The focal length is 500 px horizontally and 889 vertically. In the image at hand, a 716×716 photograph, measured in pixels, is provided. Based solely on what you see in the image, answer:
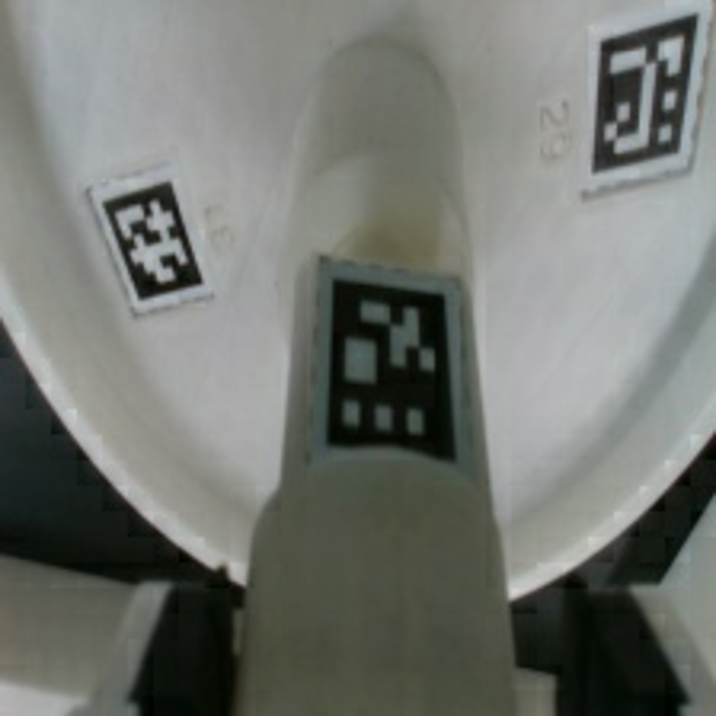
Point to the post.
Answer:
(391, 481)

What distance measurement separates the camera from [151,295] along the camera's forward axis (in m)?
0.148

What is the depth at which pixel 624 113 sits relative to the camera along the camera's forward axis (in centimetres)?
12.1

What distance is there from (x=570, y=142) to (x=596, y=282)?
0.094 feet

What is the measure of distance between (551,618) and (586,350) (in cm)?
9.2

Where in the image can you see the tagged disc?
(289,193)

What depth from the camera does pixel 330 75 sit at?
11.5 centimetres

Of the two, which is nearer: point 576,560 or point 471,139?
point 471,139

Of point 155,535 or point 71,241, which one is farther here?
point 155,535

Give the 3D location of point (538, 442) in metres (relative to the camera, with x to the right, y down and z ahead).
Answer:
(0.058, 0.017, 0.169)

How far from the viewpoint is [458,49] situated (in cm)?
11.6

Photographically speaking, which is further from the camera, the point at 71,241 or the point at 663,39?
the point at 71,241

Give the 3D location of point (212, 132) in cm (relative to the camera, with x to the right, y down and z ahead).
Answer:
(-3.8, -3.1, 12.7)

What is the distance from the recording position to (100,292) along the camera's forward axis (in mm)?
145

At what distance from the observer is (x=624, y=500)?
15.5cm

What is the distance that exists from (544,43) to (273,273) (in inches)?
3.07

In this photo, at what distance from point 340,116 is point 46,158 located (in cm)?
8.3

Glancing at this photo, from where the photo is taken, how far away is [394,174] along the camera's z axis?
3.42 inches

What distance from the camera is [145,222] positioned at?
0.138 meters
